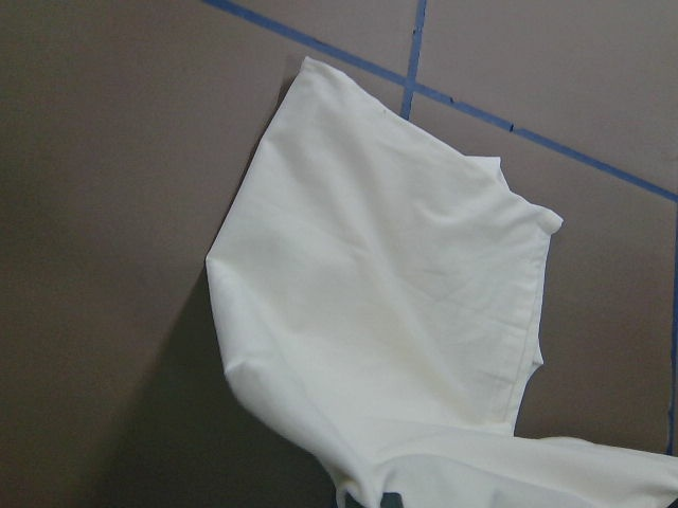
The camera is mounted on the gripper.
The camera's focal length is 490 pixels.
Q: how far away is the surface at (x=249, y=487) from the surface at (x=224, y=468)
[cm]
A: About 2.5 centimetres, straight-line.
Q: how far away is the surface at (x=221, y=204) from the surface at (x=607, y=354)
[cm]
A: About 43.7 centimetres, straight-line.
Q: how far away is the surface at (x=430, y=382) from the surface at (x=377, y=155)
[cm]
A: About 21.2 centimetres, straight-line.
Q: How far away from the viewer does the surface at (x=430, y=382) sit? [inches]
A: Close to 17.6 inches.
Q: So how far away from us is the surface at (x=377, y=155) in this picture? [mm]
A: I'd estimate 447 millimetres.
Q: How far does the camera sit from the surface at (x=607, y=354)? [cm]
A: I'd estimate 53.6 centimetres.
